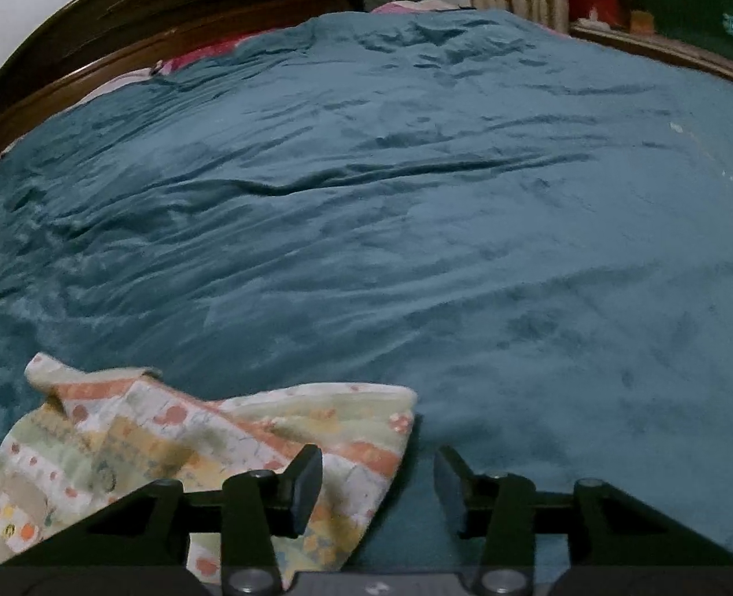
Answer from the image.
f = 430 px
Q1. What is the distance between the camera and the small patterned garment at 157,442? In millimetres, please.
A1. 200mm.

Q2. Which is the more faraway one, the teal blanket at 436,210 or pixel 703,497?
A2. The teal blanket at 436,210.

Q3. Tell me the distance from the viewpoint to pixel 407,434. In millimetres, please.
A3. 192mm.

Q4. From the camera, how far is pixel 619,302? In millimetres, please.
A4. 255mm.

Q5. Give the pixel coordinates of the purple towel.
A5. Purple towel not found.

